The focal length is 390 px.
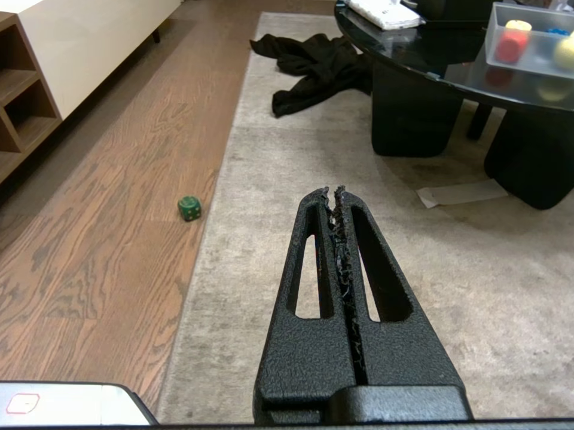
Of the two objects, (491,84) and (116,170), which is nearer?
(491,84)

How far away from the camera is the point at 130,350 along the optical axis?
769mm

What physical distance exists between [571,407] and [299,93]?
120.3cm

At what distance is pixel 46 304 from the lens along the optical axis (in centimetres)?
83.8

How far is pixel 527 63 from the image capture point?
74.4cm

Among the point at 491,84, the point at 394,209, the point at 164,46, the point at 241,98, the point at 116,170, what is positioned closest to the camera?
the point at 491,84

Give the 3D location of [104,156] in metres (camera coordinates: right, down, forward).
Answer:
(-0.559, -0.179, 1.213)

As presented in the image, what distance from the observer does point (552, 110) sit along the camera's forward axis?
659 millimetres

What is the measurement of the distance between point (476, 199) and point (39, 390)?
1.077m

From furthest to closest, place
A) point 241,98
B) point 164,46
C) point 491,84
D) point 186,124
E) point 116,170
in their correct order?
point 164,46 → point 241,98 → point 186,124 → point 116,170 → point 491,84

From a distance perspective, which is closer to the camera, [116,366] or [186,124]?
[116,366]

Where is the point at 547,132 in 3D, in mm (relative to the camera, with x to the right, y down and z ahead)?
(640, -204, 955)

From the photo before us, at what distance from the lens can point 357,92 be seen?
61.42 inches

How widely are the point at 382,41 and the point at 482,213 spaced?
53.9cm

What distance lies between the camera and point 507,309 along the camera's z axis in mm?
847

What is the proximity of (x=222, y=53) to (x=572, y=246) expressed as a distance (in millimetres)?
1553

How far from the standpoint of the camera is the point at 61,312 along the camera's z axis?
82.4 centimetres

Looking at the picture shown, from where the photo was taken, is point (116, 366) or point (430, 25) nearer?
point (116, 366)

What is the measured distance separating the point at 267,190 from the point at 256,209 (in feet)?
0.285

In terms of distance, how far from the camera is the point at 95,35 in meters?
1.271

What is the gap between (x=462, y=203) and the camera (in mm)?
1090

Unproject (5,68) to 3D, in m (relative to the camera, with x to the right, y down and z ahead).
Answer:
(-0.725, -0.376, 1.020)

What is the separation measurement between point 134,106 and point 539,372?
4.713 feet
